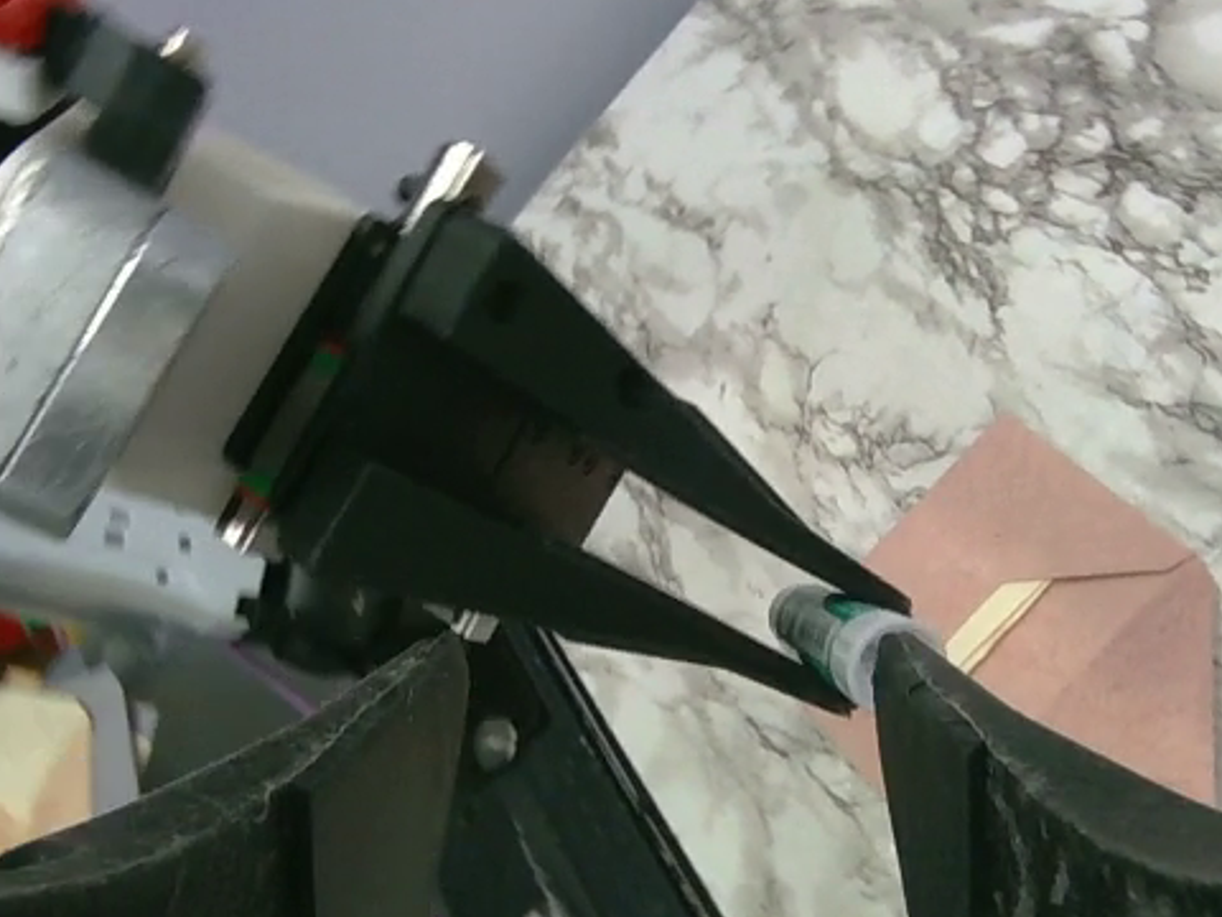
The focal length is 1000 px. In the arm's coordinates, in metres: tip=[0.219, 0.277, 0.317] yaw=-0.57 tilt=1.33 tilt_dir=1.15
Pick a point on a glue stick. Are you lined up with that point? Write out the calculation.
Glue stick: pixel (836, 632)
Where the gripper would land if it went straight down: (1093, 848)
Error right in the picture ≈ 0.003 m
Error up in the picture ≈ 0.020 m
Picture right, in the arm's axes = (cos(yaw), sin(yaw)) = (cos(-0.57), sin(-0.57)) = (0.842, -0.540)
Picture up, in the arm's axes = (-sin(yaw), cos(yaw)) = (0.540, 0.842)
Move = error right × picture right + error up × picture up = 0.003 × (0.842, -0.540) + 0.020 × (0.540, 0.842) = (0.013, 0.015) m
Target = tip + move = (0.219, 0.277) + (0.013, 0.015) = (0.232, 0.292) m
Distance to move = √(0.013² + 0.015²) = 0.01985 m
Lined up (within 0.02 m)? 0.01985 < 0.02, so yes
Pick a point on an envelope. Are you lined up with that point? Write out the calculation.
Envelope: pixel (1073, 607)
Where the gripper would land if it went straight down: (1093, 848)
Error right in the picture ≈ 0.008 m
Error up in the picture ≈ 0.098 m
Picture right, in the arm's axes = (cos(yaw), sin(yaw)) = (cos(-0.57), sin(-0.57)) = (0.842, -0.540)
Picture up, in the arm's axes = (-sin(yaw), cos(yaw)) = (0.540, 0.842)
Move = error right × picture right + error up × picture up = 0.008 × (0.842, -0.540) + 0.098 × (0.540, 0.842) = (0.060, 0.078) m
Target = tip + move = (0.219, 0.277) + (0.060, 0.078) = (0.279, 0.355) m
Distance to move = √(0.060² + 0.078²) = 0.098 m
Lined up (within 0.02 m)? 0.098 ≥ 0.02, so no
